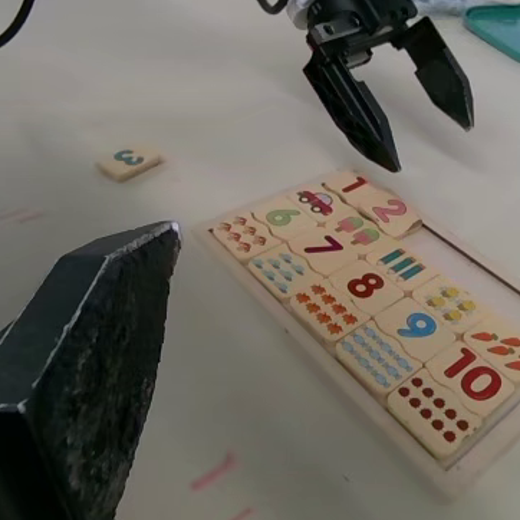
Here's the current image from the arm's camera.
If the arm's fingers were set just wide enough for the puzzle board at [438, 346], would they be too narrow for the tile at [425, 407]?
no

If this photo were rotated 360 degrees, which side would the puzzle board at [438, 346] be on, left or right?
right

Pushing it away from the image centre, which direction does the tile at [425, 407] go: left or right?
right

